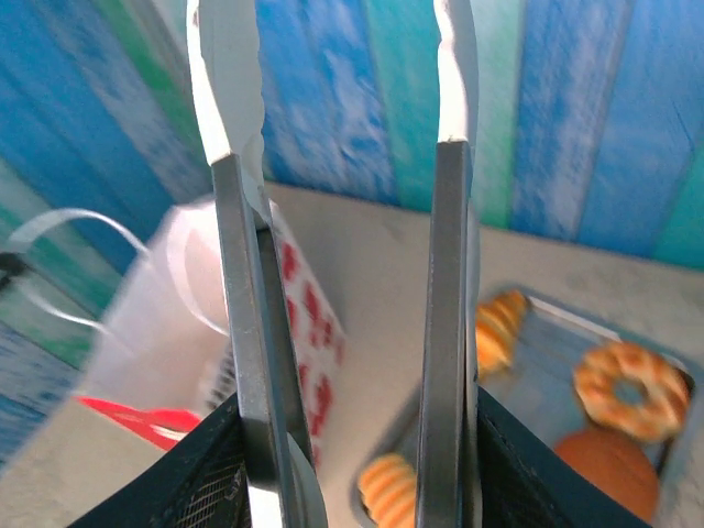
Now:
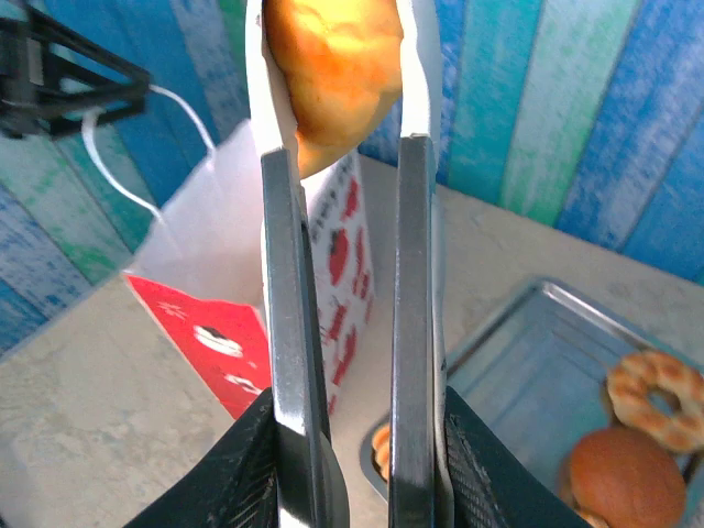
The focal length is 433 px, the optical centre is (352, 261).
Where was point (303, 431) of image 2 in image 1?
moved
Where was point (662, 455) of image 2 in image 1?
[633, 450]
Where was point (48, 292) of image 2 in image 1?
[40, 390]
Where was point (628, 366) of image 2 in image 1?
[590, 362]
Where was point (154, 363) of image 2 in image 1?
[148, 443]
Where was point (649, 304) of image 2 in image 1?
[607, 291]
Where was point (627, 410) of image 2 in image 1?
[596, 407]
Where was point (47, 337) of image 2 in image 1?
[45, 436]
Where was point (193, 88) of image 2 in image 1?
[138, 167]
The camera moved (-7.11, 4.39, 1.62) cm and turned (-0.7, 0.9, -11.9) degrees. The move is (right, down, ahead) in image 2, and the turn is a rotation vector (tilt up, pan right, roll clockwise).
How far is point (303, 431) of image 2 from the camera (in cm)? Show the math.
Match in image 1: it moved, so can't triangulate
Depth by eye ≈ 8.0 cm
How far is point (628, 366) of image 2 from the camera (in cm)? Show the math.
Match in image 1: (590, 362)
Lens distortion: small
Corrected for the turn = (590, 362) rotated by (0.7, -0.9, 11.9) degrees = (555, 401)
Disparity in x = 555 − 628 = -73 px
Pixels from centre = 555 − 352 = 203 px
Depth = (focal length × move right − pixels from centre × move ahead) / disparity = (433 × (-7.11) − 203 × 1.62) / (-73) = (-3078.63 − 328.86) / (-73) = -3407.49 / (-73) = 46.7 cm
